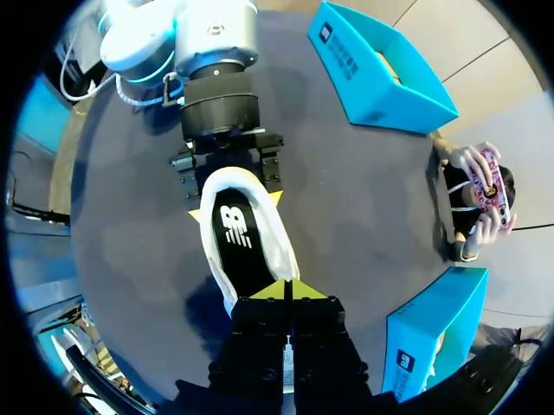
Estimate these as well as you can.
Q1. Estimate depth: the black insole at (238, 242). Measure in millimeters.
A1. Approx. 218 mm

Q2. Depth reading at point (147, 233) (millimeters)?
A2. Approx. 221 mm

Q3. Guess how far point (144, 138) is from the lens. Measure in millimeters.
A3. Approx. 231 mm

